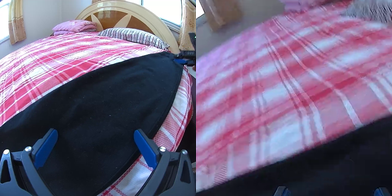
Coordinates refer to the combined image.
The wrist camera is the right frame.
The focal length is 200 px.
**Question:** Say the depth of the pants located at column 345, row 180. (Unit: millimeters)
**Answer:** 127 mm

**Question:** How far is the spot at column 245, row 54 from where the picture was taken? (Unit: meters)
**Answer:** 0.787 m

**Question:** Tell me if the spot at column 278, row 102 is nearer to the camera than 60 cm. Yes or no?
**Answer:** yes

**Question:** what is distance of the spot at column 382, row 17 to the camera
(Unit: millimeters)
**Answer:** 518 mm

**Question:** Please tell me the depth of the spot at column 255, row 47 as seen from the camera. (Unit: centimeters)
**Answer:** 79.5 cm

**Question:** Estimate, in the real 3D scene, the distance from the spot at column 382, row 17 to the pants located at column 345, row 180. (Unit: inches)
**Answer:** 21.4 in

